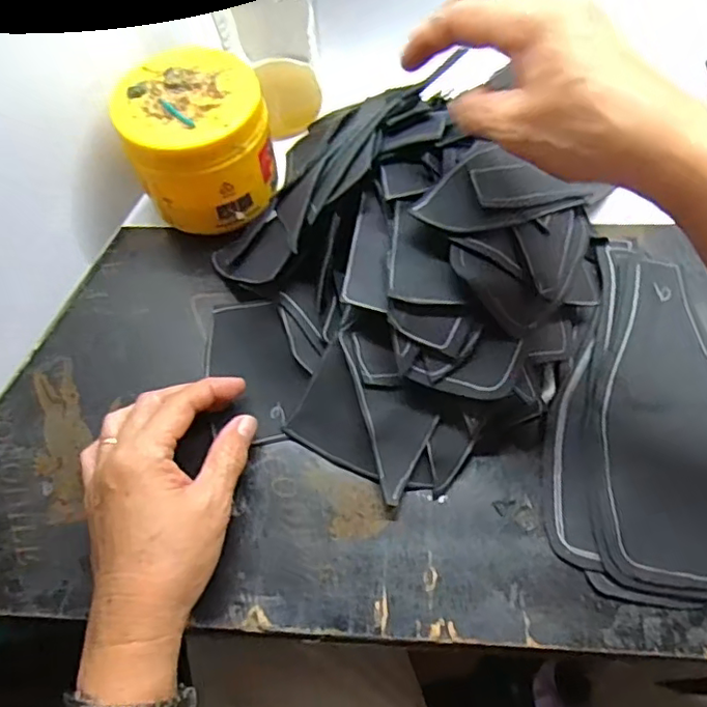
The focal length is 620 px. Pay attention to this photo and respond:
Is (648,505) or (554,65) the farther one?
(648,505)

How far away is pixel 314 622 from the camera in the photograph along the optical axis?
1.074 feet

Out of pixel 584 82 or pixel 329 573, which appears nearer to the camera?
pixel 584 82

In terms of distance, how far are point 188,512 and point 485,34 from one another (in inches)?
10.47

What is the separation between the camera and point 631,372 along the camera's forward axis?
1.222 ft

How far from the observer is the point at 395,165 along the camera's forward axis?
362 millimetres

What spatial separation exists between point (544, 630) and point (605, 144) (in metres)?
0.242

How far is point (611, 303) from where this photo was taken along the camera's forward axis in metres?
0.395

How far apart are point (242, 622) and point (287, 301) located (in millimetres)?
184

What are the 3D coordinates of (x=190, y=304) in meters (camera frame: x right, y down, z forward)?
(-0.111, -0.034, 0.420)

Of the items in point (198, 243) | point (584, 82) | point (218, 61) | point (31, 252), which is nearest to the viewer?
point (584, 82)

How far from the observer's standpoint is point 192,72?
392mm

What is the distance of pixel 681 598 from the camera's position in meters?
0.323

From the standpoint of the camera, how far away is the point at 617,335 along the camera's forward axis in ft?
1.259

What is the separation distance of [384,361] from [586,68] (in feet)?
0.583

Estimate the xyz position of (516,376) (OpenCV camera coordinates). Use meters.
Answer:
(0.092, 0.013, 0.347)

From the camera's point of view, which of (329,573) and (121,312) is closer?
(329,573)

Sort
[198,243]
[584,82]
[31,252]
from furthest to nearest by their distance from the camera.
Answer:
[31,252] → [198,243] → [584,82]

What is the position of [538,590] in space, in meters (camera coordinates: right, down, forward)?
(0.100, 0.128, 0.333)

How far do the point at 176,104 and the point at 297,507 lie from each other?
25.6cm

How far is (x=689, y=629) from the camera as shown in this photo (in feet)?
1.054

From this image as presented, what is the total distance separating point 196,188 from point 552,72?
0.230 metres

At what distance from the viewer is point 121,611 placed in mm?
290
